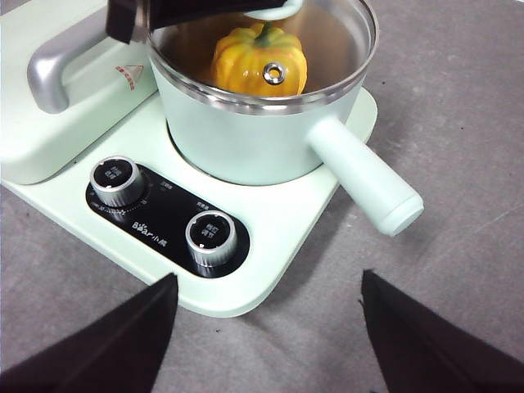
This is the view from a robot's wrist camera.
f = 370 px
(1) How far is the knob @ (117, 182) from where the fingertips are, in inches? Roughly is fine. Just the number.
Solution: 7
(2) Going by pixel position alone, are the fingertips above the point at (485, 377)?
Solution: yes
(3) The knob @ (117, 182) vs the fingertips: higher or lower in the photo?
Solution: higher
